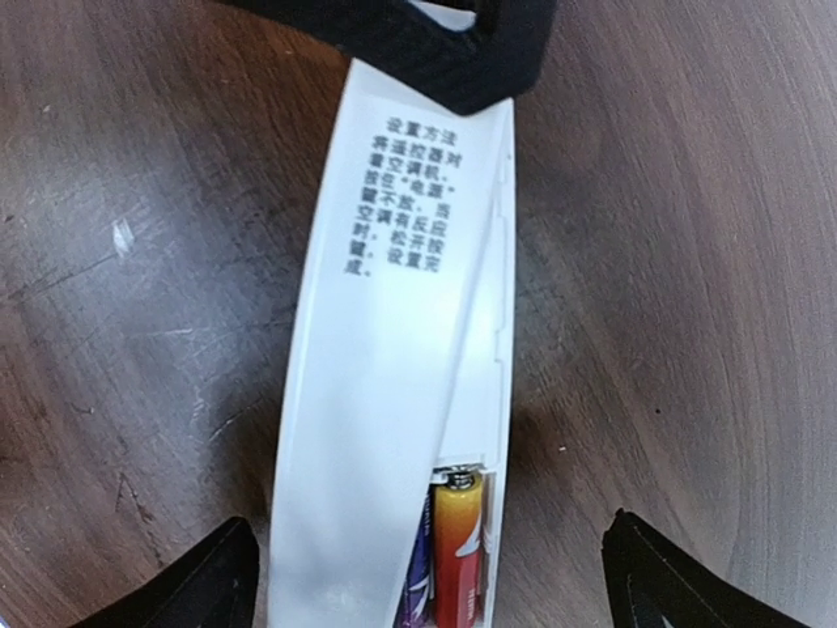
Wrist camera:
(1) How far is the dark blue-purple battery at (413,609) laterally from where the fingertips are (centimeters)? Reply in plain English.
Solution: Close to 0.4 centimetres to the left.
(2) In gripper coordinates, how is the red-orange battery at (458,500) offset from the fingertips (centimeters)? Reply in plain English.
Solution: 0.5 centimetres to the right, 2.0 centimetres up and 0.2 centimetres back from the fingertips.
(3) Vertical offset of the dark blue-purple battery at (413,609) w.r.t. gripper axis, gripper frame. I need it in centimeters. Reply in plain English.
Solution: Just 0.9 centimetres down.
